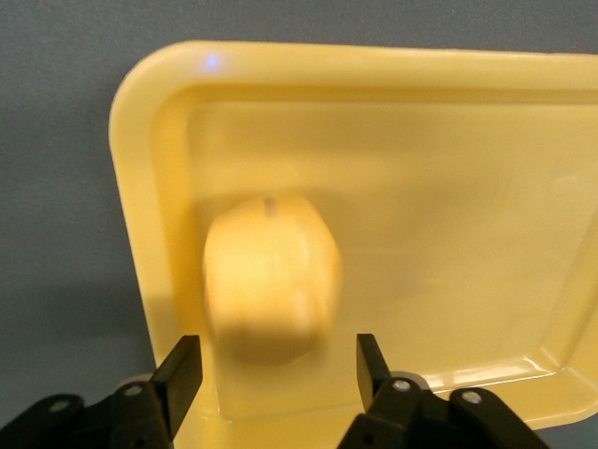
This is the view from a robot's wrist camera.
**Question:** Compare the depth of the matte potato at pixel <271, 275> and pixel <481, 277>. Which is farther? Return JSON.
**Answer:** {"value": "pixel <481, 277>"}

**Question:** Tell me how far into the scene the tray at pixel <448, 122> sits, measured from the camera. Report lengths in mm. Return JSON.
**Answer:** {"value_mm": 180}

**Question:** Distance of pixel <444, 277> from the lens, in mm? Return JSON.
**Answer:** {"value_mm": 225}

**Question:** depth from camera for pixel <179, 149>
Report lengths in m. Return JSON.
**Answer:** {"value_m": 0.158}

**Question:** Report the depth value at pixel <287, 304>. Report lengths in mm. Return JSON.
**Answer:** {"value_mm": 158}

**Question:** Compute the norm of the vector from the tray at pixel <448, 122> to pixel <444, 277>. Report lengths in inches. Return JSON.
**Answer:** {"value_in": 3.8}

